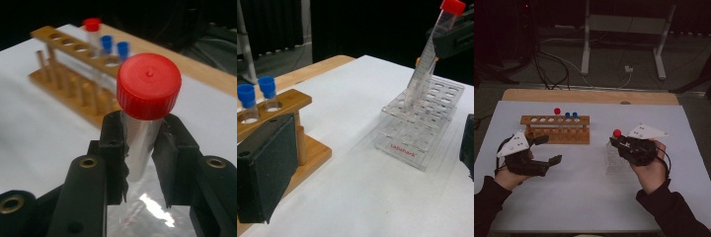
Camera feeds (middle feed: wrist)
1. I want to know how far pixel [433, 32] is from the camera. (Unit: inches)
8.3 inches.
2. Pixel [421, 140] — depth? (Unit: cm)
27.2 centimeters.
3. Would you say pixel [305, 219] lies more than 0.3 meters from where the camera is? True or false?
False.
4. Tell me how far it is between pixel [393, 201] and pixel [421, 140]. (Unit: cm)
8.3 centimeters.
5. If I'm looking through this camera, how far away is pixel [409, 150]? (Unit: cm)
29.2 centimeters.
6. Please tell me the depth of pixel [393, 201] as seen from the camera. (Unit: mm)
252 millimeters.
